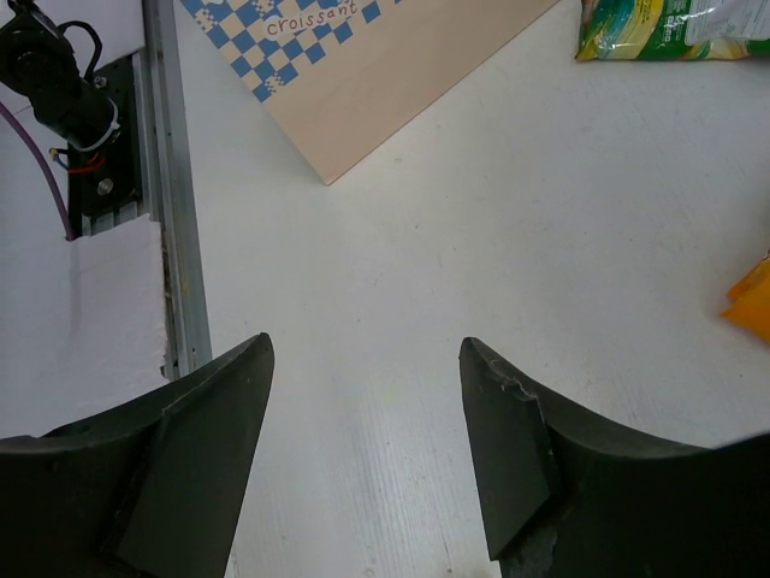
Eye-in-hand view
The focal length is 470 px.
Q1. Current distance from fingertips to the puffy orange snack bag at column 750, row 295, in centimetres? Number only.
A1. 24.2

